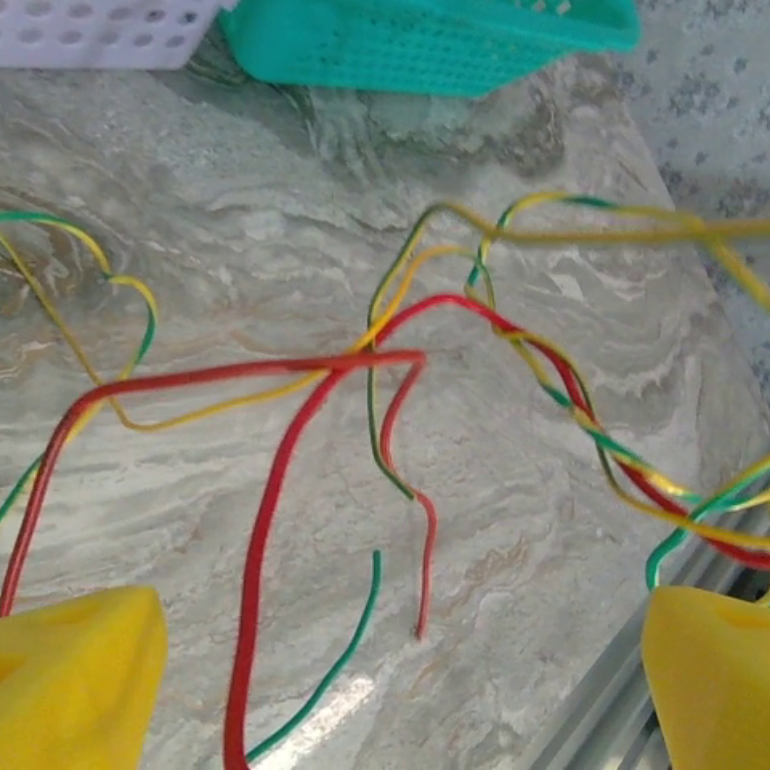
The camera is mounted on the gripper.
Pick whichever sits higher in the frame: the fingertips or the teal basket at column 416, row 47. In the frame, the teal basket at column 416, row 47 appears higher than the fingertips.
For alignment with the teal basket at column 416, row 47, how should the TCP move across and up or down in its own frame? You'd move 6 mm right and 90 mm up.
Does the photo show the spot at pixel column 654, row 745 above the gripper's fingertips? No.
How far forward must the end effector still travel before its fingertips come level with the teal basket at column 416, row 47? Around 290 mm forward.
